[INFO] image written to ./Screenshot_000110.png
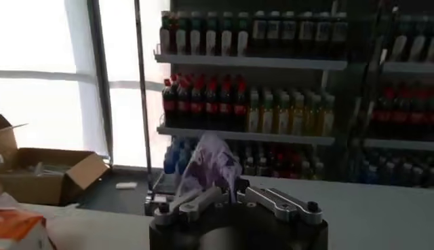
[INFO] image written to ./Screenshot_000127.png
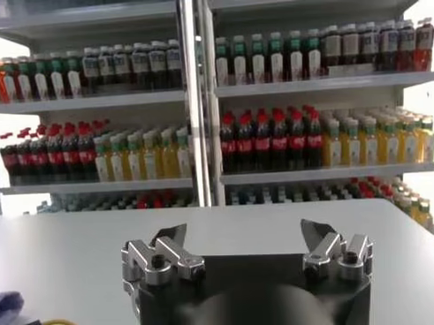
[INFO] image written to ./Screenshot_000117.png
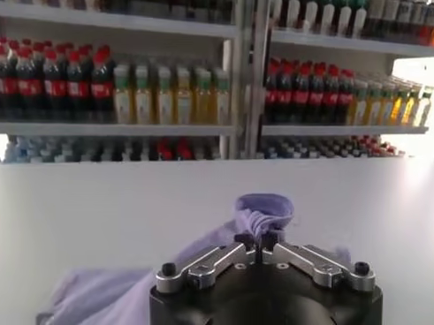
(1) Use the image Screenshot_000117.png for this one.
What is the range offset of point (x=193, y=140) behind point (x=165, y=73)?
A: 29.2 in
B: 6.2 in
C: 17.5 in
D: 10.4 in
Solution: D: 10.4 in
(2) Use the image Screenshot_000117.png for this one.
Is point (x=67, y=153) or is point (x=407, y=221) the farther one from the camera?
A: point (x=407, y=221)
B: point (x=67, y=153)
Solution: B: point (x=67, y=153)
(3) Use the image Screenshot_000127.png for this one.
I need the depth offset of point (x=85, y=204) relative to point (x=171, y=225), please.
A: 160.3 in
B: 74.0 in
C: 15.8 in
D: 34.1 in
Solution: D: 34.1 in
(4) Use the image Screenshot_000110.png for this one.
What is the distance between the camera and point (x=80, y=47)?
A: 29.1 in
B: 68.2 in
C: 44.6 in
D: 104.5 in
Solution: B: 68.2 in
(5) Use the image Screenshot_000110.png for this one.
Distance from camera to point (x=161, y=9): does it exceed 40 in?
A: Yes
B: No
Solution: A: Yes
